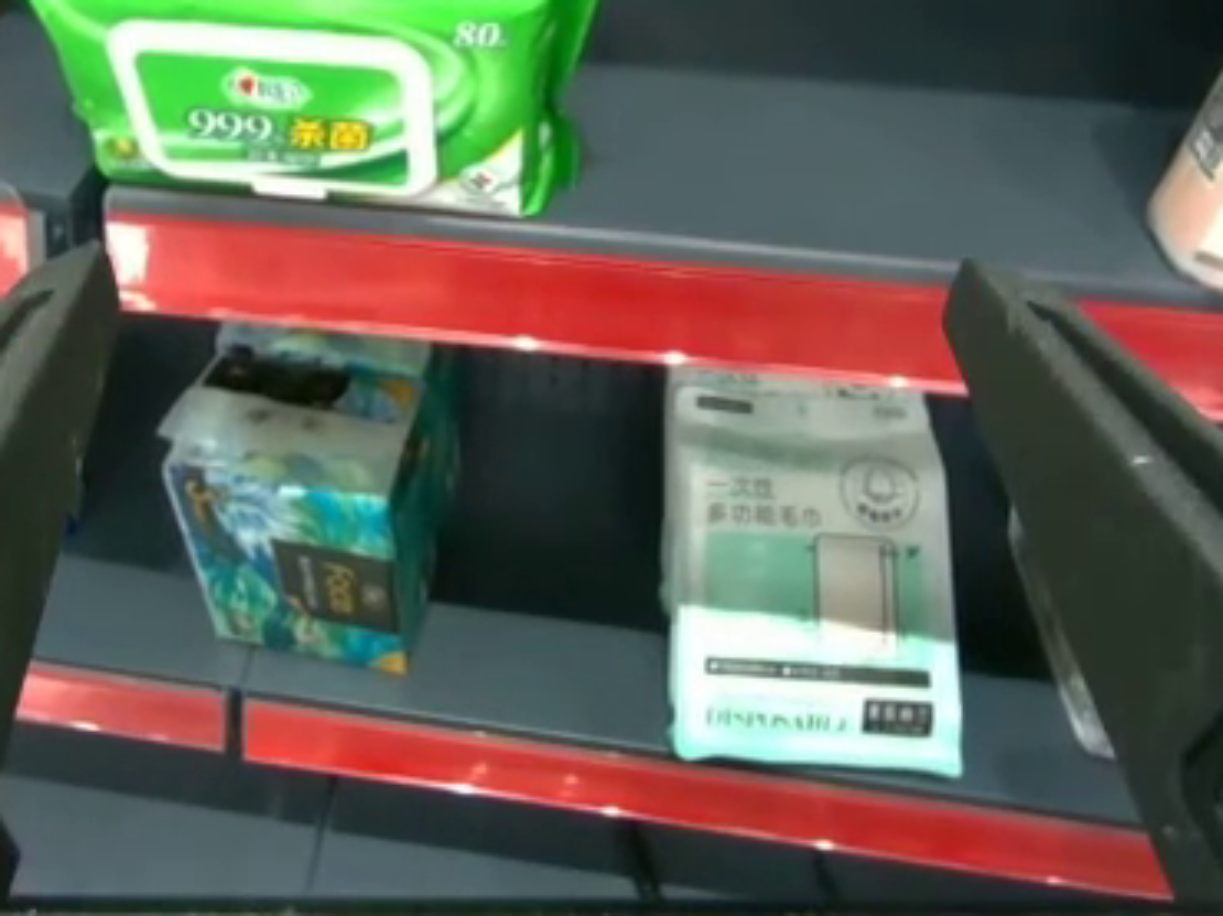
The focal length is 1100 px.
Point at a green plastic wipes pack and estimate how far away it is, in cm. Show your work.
Location: (315, 51)
Opposite edges: (54, 45), (576, 61)
Size in pixels = √((576 - 54)² + (61 - 45)²) = 522 px
Real size ≈ 18.1 cm
Depth = focal length · real size / size in pixels = 1100 · 18.1 / 522 = 38.1 cm
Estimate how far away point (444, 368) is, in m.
0.687
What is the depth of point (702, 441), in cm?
71.7
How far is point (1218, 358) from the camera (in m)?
0.393
